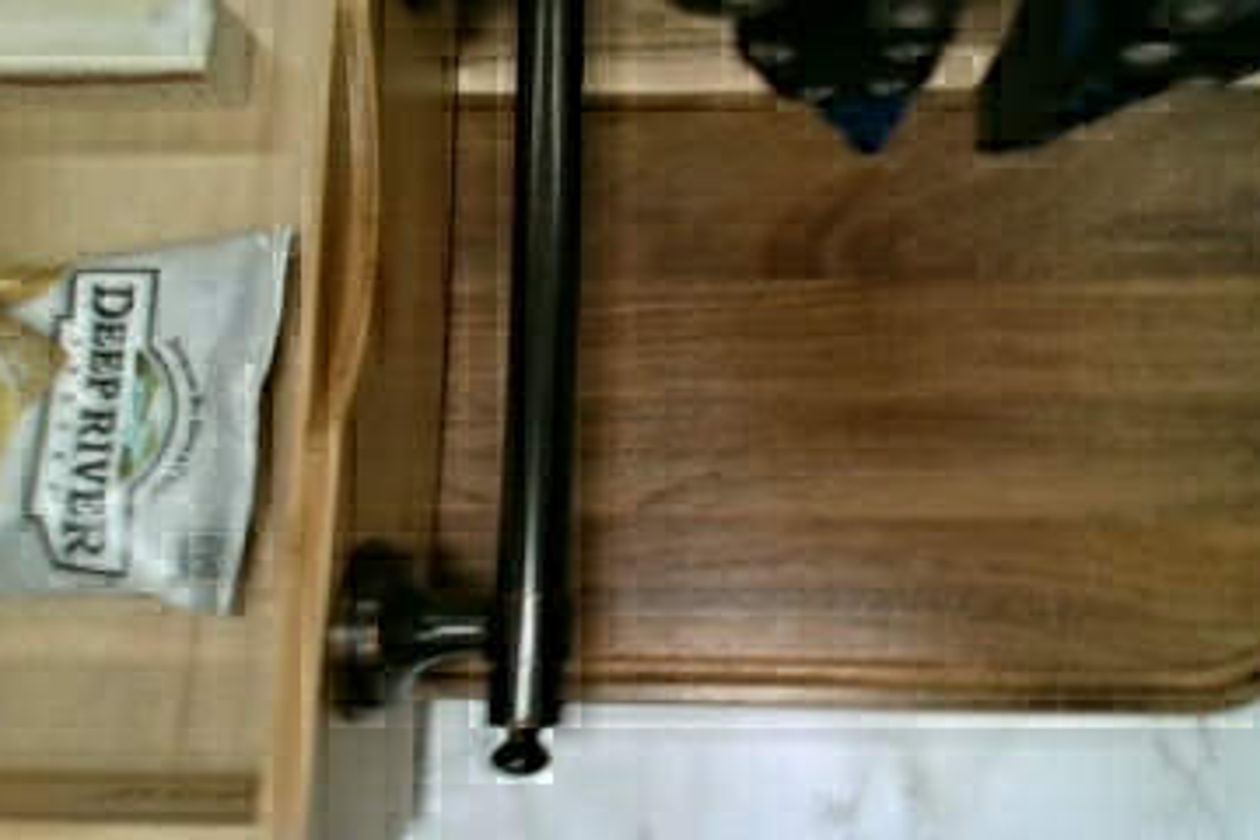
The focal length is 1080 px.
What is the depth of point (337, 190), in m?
0.306
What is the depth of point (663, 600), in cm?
37.4
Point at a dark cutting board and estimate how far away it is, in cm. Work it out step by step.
Location: (960, 477)
Endpoints: (959, 99), (959, 705)
Apparent size = 705 - 99 = 606 px
Actual size: about 21.8 cm
Depth = focal length * actual size / apparent size = 1080 * 21.8 / 606 = 38.9 cm
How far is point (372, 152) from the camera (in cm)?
31.9
